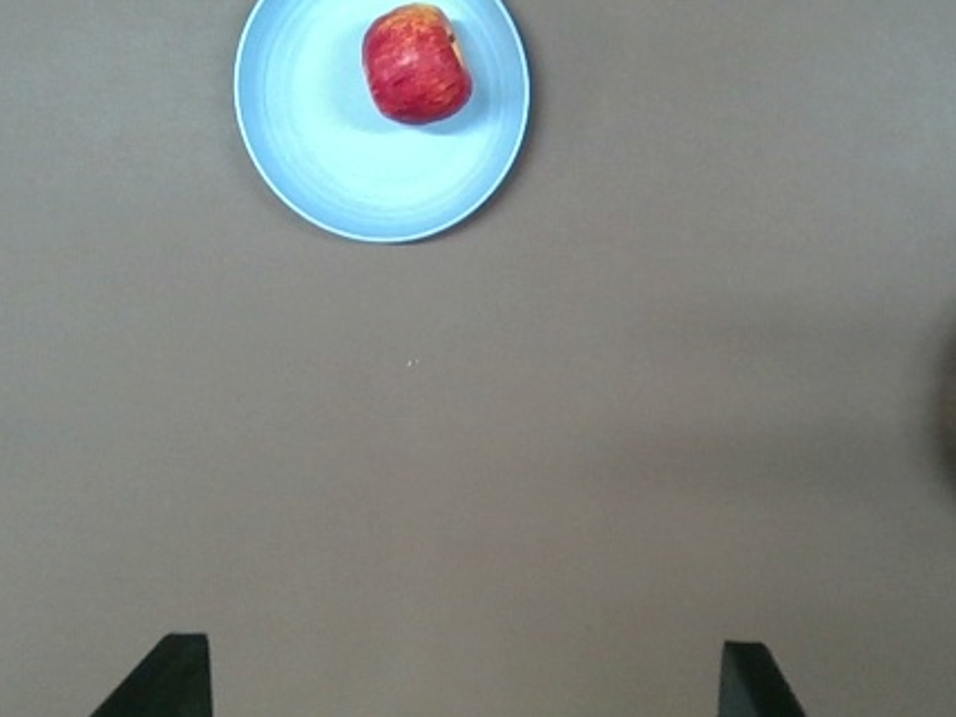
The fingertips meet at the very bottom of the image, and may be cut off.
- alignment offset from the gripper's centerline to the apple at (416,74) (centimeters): left 5; up 21
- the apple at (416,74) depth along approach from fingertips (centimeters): 38
